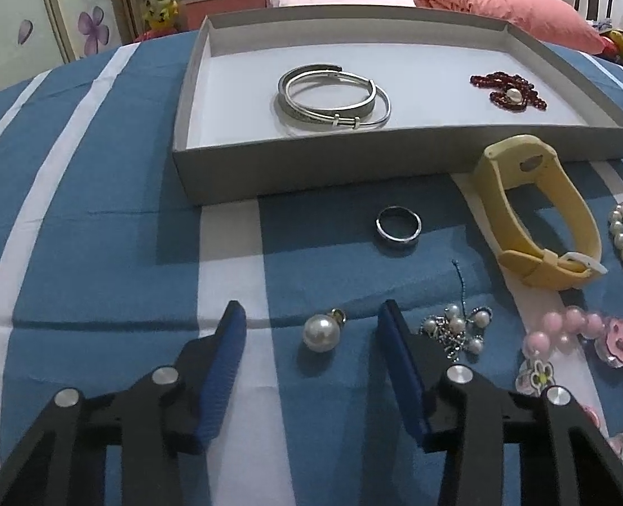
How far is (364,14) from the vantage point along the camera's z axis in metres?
0.27

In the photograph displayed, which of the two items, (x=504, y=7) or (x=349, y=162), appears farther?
(x=504, y=7)

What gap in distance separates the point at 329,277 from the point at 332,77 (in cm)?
16.3

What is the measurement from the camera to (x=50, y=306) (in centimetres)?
12.9

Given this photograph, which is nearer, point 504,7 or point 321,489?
point 321,489

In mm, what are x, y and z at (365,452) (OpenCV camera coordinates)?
(18, 68, 103)

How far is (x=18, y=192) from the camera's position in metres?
0.17

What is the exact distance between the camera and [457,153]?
0.16 m

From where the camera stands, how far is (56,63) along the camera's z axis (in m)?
0.95

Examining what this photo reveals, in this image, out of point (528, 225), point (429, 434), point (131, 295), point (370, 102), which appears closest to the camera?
point (429, 434)

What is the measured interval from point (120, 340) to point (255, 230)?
0.253 ft

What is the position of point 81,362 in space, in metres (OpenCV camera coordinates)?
(-0.095, 0.048, 0.116)

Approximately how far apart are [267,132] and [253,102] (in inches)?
1.51

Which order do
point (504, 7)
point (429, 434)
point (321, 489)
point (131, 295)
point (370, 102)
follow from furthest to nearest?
point (504, 7), point (370, 102), point (131, 295), point (321, 489), point (429, 434)

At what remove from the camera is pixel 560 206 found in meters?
0.14

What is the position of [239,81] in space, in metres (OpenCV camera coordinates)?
(-0.054, -0.127, 0.232)

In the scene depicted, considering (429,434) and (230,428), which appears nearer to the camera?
(429,434)

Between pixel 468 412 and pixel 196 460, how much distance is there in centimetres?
8.9

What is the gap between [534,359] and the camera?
11.0 centimetres

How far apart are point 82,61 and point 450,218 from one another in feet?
1.39

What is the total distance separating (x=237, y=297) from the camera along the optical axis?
13.6 cm

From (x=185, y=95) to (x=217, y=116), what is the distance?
4.1 cm

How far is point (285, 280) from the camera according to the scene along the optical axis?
0.461ft
